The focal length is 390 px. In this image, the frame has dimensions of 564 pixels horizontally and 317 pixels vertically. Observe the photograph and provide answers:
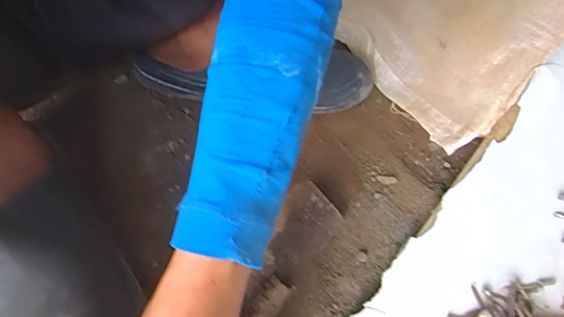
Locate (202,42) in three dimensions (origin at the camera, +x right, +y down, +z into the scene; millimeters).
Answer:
(-82, -121, 416)

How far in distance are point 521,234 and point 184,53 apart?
0.378 meters

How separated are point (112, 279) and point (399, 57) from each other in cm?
39.5

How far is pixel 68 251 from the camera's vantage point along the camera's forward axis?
31.2cm

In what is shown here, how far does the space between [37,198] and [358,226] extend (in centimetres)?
26.9

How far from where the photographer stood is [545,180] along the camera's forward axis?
0.371 m

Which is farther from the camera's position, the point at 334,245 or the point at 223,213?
the point at 334,245

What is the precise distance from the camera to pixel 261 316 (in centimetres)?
29.2

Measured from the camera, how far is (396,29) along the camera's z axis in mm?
483

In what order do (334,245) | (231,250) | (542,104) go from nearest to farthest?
(231,250) < (334,245) < (542,104)

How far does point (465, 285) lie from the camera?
1.048 feet

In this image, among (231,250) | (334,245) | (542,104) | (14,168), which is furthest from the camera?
(542,104)

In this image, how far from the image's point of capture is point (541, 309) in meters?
0.303

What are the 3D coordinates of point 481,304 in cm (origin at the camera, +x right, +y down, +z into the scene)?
(16.5, 12.1, 31.1)

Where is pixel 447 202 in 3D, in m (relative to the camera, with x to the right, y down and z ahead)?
(0.157, 0.042, 0.358)

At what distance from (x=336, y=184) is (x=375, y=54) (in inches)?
7.53

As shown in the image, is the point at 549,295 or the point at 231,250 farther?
the point at 549,295

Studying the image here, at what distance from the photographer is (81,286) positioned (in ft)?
0.990

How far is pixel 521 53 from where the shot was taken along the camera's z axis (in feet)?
1.259

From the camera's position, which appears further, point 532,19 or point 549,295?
point 532,19

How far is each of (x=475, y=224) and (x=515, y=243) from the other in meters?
0.037

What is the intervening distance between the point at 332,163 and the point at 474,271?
0.558ft

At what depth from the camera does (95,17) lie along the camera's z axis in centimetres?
31.8
